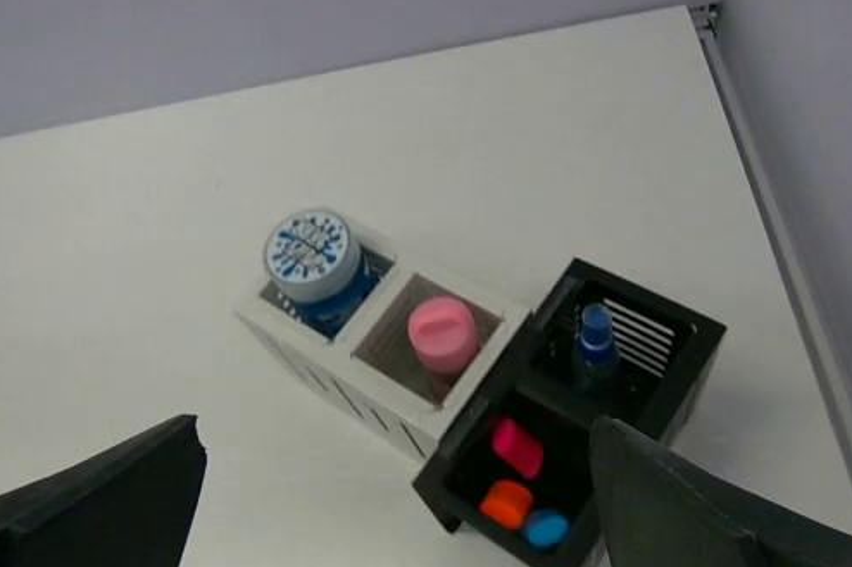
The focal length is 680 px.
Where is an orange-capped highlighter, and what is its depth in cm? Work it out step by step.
Location: (506, 504)
Endpoints: (487, 493), (527, 513)
Apparent span = √((527 - 487)² + (513 - 493)²) = 45 px
Physical span ≈ 2.6 cm
Distance = focal length · physical span / apparent span = 680 · 2.6 / 45 = 39.3 cm
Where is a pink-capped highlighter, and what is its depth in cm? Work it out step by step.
Location: (442, 323)
Endpoints: (429, 301), (461, 373)
Apparent span = √((461 - 429)² + (373 - 301)²) = 79 px
Physical span ≈ 5.0 cm
Distance = focal length · physical span / apparent span = 680 · 5.0 / 79 = 43.0 cm
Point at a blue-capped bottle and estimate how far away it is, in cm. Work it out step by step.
Location: (595, 345)
Endpoints: (573, 348), (616, 348)
Apparent span = 616 - 573 = 43 px
Physical span ≈ 2.6 cm
Distance = focal length · physical span / apparent span = 680 · 2.6 / 43 = 41.1 cm
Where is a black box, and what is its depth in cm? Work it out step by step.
Location: (668, 342)
Endpoints: (493, 540), (649, 292)
Apparent span = √((649 - 493)² + (540 - 292)²) = 293 px
Physical span ≈ 18.4 cm
Distance = focal length · physical span / apparent span = 680 · 18.4 / 293 = 42.7 cm
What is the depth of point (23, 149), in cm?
82.2
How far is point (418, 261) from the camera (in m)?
0.47
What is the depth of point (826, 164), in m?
0.55
